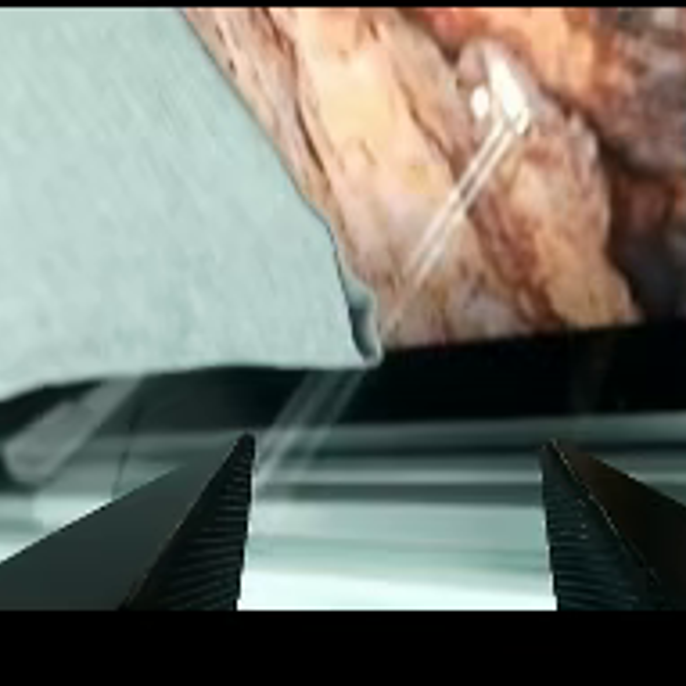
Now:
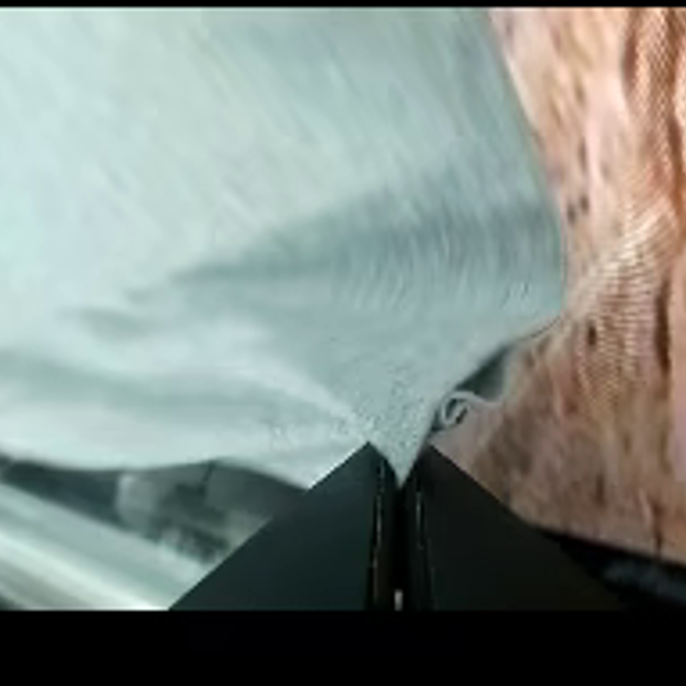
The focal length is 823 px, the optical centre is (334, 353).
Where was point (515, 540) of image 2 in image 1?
on the gripper
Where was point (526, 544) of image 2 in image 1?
on the gripper
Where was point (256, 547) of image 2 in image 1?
on the gripper
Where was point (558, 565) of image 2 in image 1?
on the gripper
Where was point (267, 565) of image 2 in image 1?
on the gripper
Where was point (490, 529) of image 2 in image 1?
on the gripper
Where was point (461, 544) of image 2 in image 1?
on the gripper
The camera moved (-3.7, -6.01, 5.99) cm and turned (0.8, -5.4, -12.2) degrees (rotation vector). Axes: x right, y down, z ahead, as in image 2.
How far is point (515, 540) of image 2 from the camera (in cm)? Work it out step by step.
Same point in image 1: it moves with the camera, so can't triangulate
Estimated depth: about 12.3 cm
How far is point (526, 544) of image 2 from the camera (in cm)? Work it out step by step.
Same point in image 1: it moves with the camera, so can't triangulate
Estimated depth: about 12.2 cm
